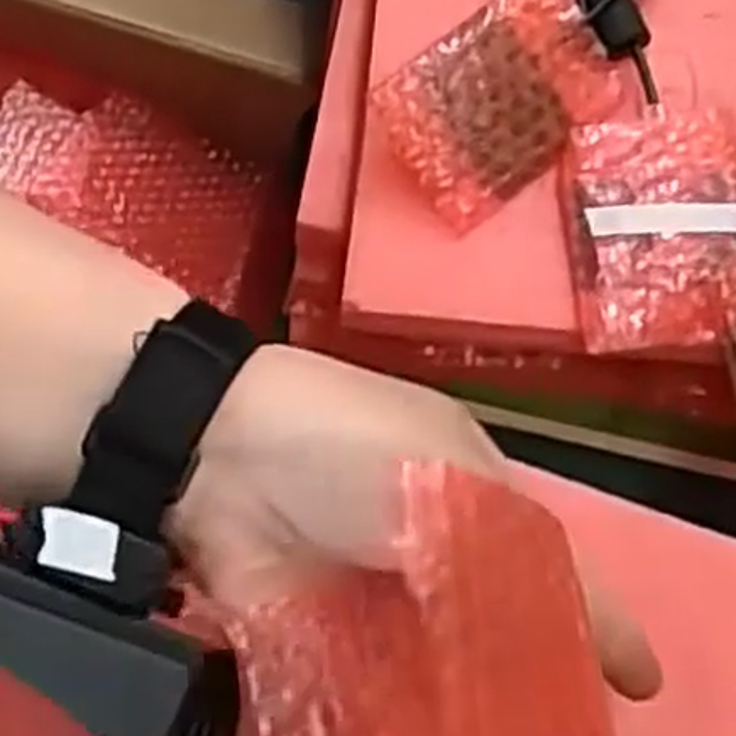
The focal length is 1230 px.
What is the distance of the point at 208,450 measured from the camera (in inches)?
11.43

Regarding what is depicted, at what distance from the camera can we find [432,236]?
51.0 cm

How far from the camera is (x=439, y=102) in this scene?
0.487 metres

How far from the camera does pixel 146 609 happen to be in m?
0.277

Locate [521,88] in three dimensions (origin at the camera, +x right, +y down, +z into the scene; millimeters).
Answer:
(63, -115, 499)

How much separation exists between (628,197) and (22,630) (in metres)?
0.318

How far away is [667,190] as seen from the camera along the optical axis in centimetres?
50.0

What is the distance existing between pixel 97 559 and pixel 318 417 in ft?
0.199

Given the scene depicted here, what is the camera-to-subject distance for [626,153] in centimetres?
50.2

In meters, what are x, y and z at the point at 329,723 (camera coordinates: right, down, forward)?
(-0.010, 0.081, 0.292)

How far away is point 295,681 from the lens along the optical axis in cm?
29.5

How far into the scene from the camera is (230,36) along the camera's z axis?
739 mm

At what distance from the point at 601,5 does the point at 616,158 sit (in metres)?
0.065

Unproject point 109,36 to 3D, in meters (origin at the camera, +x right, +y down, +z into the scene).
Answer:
(-0.161, -0.206, 0.737)

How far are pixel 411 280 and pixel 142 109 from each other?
362mm

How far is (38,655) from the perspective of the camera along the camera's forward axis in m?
0.278
